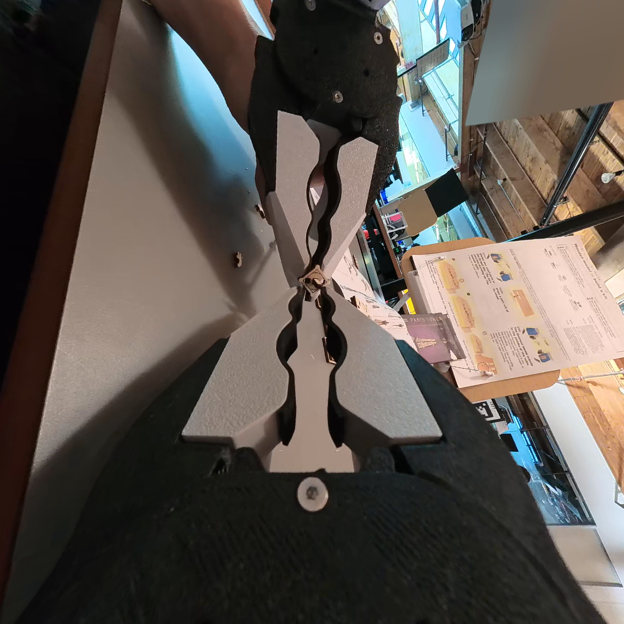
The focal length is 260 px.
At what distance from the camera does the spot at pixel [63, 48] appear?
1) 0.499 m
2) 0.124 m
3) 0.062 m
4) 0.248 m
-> 2
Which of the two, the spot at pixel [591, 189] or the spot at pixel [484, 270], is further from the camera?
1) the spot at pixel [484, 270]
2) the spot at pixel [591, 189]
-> 2
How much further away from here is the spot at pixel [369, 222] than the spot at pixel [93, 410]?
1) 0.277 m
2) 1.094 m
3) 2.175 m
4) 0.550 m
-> 3
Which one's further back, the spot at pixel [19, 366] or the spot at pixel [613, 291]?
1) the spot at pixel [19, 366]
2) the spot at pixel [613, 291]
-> 2
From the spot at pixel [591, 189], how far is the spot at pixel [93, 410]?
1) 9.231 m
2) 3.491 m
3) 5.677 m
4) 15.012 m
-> 3
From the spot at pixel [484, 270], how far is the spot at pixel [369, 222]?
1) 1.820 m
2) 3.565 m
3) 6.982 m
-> 1
